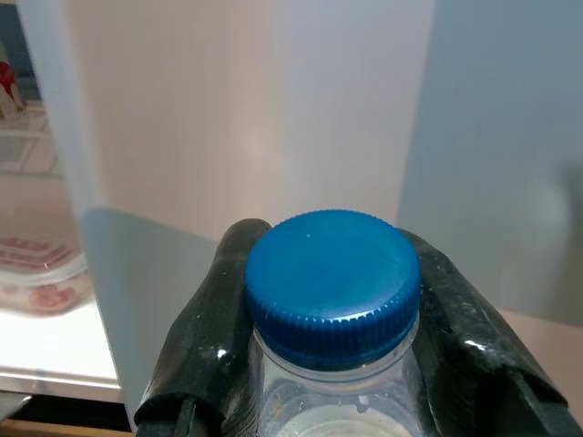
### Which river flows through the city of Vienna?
The Danube

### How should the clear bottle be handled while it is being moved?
The bottle should be kept upright and held firmly without being crushed.

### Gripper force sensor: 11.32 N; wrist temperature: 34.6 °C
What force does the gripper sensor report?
The gripper force sensor reports 11.32 N.

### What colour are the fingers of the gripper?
The fingers of the gripper are black.

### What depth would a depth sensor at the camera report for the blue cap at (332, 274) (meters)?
around 0.062 m

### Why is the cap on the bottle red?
The cap is blue, not red.

